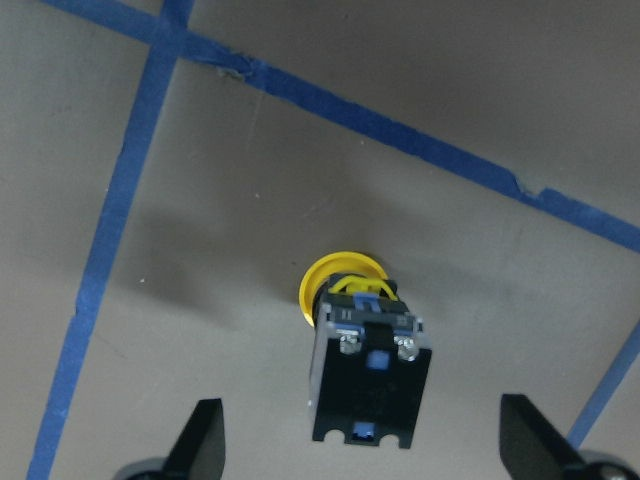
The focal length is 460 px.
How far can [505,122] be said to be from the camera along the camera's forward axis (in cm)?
18.5

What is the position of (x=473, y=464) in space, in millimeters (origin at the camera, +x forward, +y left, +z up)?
(230, -75, -111)

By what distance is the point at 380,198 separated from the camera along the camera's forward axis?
0.624 feet

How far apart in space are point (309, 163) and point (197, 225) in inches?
2.04

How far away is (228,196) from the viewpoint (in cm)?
18.6

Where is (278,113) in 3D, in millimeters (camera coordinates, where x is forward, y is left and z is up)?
(179, 17, 49)

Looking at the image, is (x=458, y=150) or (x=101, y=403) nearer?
(x=458, y=150)

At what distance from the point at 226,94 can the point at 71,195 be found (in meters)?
0.073

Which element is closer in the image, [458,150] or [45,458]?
[458,150]

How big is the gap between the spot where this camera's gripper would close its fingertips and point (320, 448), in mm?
75

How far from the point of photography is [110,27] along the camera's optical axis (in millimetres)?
167

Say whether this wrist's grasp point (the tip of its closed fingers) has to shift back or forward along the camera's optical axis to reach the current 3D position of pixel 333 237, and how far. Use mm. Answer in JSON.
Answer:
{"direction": "forward", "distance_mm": 33}

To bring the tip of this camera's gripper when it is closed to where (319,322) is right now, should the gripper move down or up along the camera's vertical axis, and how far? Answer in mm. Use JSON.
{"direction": "up", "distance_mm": 32}

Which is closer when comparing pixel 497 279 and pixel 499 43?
pixel 499 43

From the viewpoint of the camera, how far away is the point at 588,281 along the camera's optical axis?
206 millimetres

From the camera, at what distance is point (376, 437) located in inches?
5.21

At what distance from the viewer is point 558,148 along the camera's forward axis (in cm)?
18.9

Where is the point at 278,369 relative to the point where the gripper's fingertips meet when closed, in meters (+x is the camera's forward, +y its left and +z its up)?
(0.048, 0.032, 0.000)

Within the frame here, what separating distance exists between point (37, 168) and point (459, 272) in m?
0.176

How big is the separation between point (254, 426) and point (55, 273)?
110 millimetres

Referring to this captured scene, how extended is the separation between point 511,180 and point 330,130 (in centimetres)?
7.8

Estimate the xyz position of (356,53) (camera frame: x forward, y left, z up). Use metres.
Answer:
(0.174, -0.013, 0.071)

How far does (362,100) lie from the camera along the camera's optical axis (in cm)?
17.9

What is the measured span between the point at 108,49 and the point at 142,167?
4.4 centimetres

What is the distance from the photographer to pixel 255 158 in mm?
183
